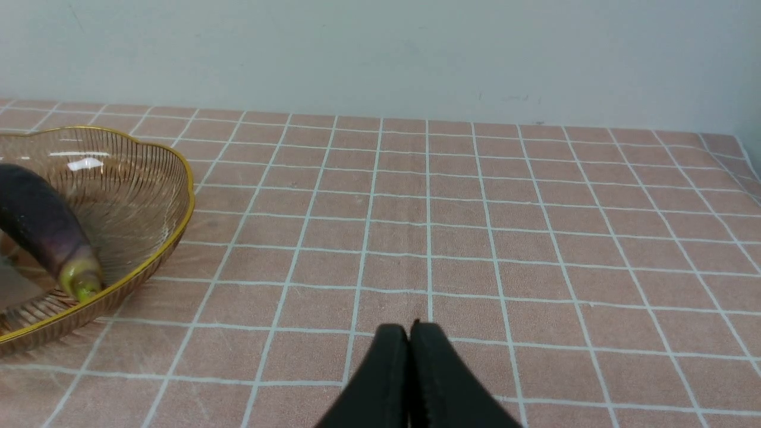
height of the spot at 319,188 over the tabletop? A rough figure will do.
0 cm.

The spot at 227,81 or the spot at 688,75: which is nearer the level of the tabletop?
The spot at 227,81.

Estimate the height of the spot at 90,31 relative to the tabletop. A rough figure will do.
9 cm.

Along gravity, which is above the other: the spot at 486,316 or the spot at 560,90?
The spot at 560,90.

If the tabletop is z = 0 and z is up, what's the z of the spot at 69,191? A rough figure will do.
2 cm.

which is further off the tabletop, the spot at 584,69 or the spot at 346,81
The spot at 584,69.

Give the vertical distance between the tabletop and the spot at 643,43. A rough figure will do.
10 cm.

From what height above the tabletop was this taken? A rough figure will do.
29 cm.

